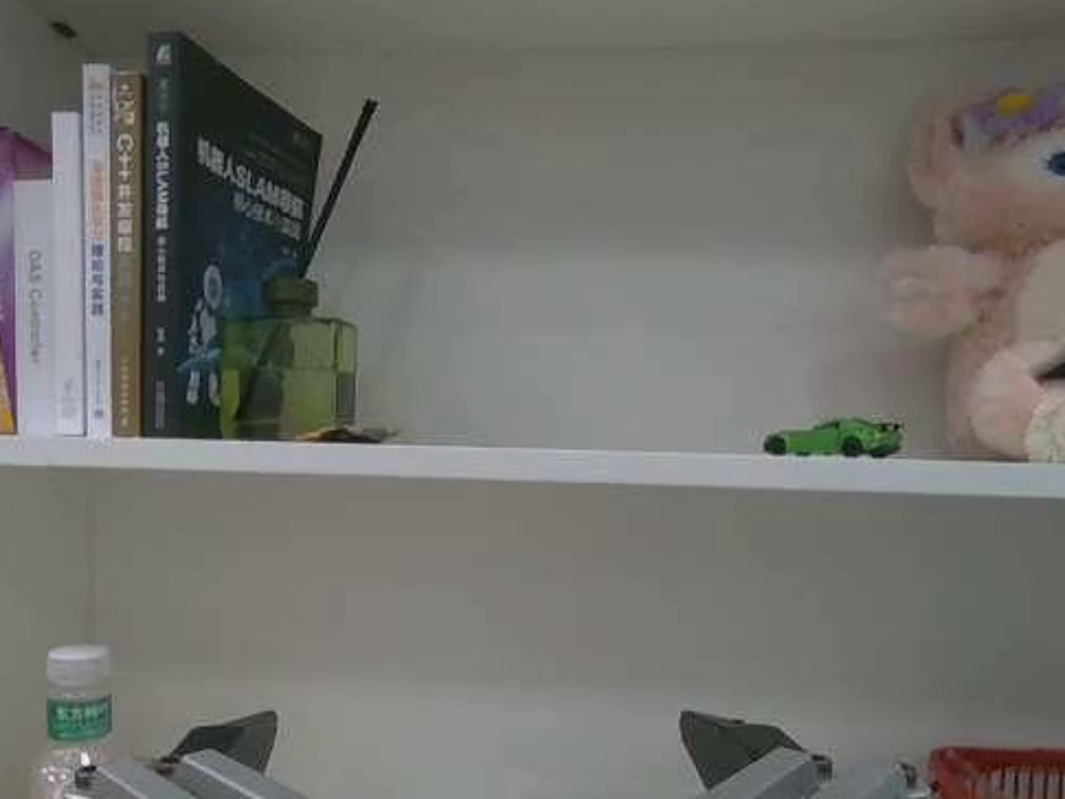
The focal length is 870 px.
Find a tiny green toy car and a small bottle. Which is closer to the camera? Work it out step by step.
Tiny green toy car: pixel (850, 435), depth ≈ 52.3 cm
Small bottle: pixel (288, 358), depth ≈ 61.1 cm
Comparison: 52.3 < 61.1
Closer: tiny green toy car
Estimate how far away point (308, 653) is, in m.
0.762
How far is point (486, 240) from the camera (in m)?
0.713
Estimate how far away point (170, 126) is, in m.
0.547
